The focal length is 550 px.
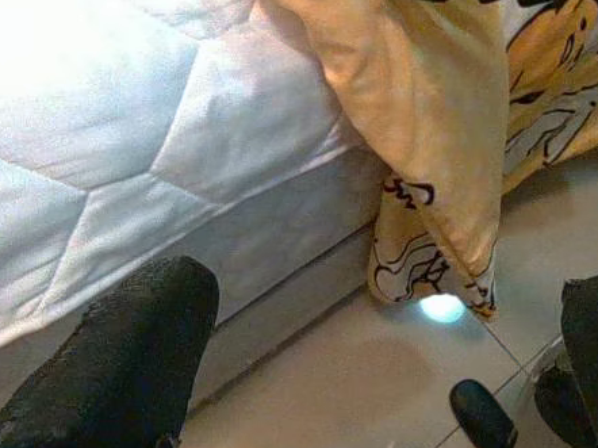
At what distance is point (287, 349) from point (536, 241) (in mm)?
457

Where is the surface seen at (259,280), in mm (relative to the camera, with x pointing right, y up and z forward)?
(-37, -54, 520)

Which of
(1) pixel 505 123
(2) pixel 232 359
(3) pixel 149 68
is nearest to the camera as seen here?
(3) pixel 149 68

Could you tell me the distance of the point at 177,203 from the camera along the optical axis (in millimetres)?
347

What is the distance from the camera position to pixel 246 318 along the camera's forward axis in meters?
0.586

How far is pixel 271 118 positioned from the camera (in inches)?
14.12

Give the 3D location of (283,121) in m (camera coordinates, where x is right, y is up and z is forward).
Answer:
(-0.010, 0.067, 0.365)

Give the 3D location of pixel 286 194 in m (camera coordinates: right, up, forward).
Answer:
(-0.009, 0.022, 0.420)

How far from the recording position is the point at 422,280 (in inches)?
26.11

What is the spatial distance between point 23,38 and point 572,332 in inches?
11.86

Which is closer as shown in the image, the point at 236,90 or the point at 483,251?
the point at 236,90

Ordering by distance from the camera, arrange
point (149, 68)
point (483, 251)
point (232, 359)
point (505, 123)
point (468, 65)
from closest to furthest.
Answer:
1. point (149, 68)
2. point (468, 65)
3. point (505, 123)
4. point (483, 251)
5. point (232, 359)

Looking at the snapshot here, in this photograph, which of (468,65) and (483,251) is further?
(483,251)

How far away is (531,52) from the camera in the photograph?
0.462m

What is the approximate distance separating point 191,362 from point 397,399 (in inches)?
29.72

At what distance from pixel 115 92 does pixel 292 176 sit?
14.0 cm

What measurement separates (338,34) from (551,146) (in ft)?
1.834

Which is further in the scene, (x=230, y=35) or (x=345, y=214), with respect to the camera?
(x=345, y=214)

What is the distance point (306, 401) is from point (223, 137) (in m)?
0.534

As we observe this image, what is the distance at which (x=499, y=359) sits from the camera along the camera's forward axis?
823mm

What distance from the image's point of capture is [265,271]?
1.683 ft

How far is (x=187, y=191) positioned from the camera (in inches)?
13.65

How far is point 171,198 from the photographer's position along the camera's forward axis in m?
0.341
